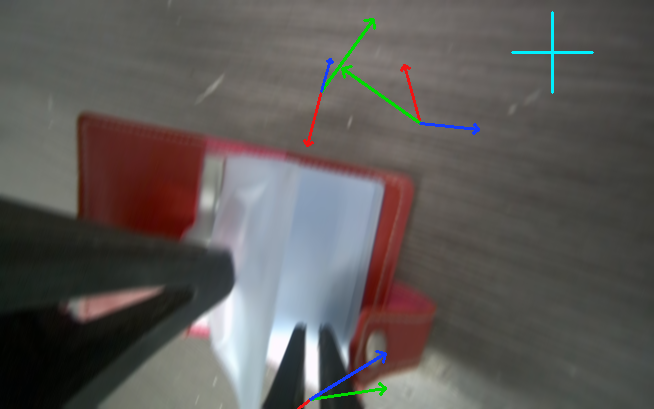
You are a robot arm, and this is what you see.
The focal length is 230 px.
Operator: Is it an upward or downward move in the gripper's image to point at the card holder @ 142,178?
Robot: up
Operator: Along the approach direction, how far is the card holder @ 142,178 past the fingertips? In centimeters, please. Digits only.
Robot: 2.7
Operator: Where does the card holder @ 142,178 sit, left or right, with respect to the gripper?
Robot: left
